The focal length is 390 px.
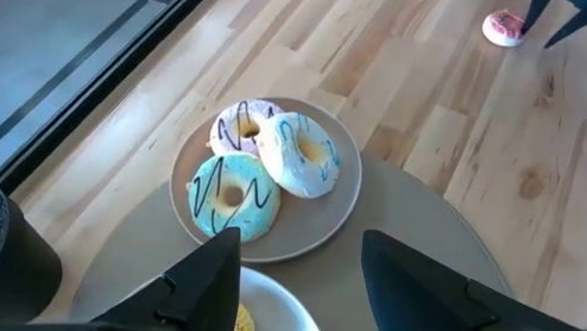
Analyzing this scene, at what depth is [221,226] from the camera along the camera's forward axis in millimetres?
332

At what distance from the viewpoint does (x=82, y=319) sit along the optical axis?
13.00 inches

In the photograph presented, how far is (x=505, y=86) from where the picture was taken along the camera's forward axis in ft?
1.43

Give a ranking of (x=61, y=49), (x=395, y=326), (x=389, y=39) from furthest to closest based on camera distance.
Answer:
(x=61, y=49)
(x=389, y=39)
(x=395, y=326)

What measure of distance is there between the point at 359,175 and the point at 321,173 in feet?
0.15

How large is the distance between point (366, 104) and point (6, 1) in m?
3.04

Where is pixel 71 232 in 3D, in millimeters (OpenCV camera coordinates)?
(-228, 69, 381)

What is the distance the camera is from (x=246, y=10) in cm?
55.7

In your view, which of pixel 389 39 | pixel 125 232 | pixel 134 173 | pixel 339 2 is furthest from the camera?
pixel 339 2

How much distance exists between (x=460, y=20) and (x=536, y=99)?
0.15 meters

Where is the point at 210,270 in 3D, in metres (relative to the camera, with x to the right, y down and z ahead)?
(-0.017, 0.021, 0.075)

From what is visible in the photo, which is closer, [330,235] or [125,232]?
[330,235]

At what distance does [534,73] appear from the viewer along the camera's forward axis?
0.44 meters

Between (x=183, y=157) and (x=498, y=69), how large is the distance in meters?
0.36

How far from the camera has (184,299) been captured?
0.06 metres

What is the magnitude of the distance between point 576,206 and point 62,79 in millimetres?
2295

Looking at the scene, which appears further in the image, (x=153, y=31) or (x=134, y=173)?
(x=153, y=31)

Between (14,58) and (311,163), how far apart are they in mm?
2508

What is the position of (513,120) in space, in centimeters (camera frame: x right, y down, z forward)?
(22.7, -4.5, 40.8)

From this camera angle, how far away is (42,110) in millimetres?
1901

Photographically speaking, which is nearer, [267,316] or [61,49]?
[267,316]

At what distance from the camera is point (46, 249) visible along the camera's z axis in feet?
1.11

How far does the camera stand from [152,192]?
398 mm
